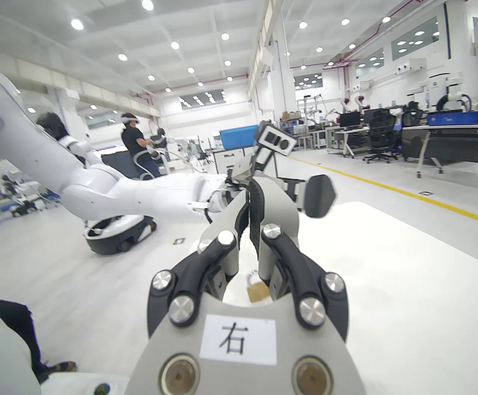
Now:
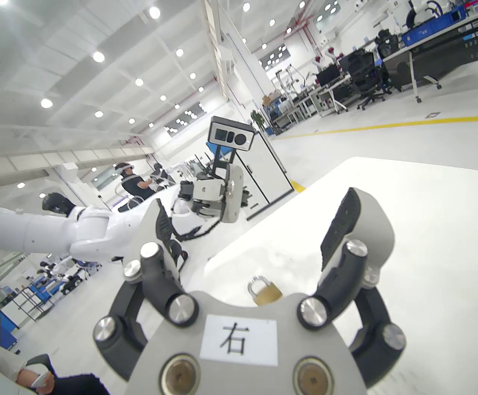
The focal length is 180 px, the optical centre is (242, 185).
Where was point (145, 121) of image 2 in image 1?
[163, 83]
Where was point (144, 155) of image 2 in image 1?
[148, 115]
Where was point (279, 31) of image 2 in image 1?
[322, 61]
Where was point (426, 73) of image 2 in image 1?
[434, 155]
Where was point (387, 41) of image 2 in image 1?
[413, 112]
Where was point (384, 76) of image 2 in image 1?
[397, 142]
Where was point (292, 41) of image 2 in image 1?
[329, 74]
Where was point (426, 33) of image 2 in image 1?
[450, 121]
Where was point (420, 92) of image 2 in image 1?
[422, 169]
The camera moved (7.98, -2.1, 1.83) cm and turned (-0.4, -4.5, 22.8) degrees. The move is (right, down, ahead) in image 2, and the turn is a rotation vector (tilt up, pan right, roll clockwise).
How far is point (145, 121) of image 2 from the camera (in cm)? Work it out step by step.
Match in image 1: (163, 83)
Lens distortion: small
Without the rotation = (163, 83) rotated by (0.4, 4.5, -22.8) degrees = (147, 120)
Parallax in x = 147 - 145 = 2 px, too small to triangulate
Depth by eye ≈ 617.4 cm
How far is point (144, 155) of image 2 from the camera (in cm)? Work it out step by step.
Match in image 1: (148, 115)
Lens distortion: small
Without the rotation = (148, 115) rotated by (0.4, 4.5, -22.8) degrees = (146, 154)
Parallax in x = 146 - 144 = 2 px, too small to triangulate
Depth by eye ≈ 617.2 cm
